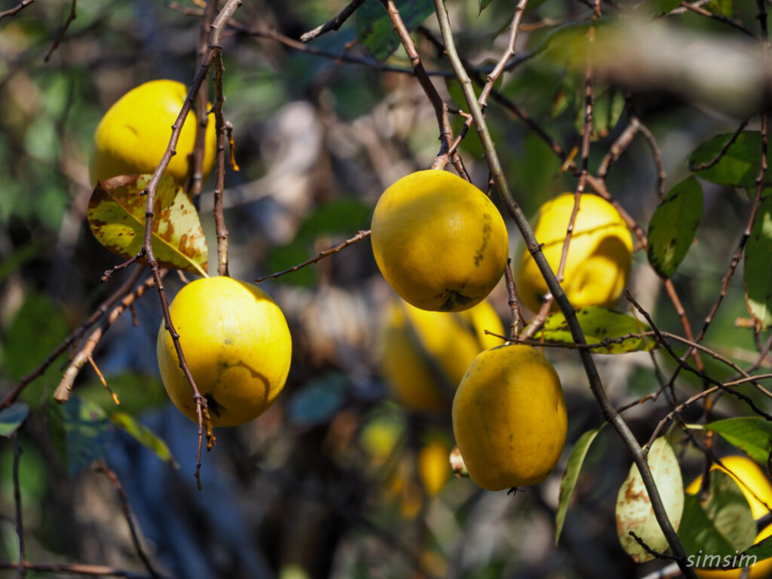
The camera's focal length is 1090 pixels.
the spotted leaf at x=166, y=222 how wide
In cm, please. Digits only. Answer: 4
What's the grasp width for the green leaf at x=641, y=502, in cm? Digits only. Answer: 3
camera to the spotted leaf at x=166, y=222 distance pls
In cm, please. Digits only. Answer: 50
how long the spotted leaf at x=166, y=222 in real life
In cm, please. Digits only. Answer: 6
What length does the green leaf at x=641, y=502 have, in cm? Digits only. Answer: 6
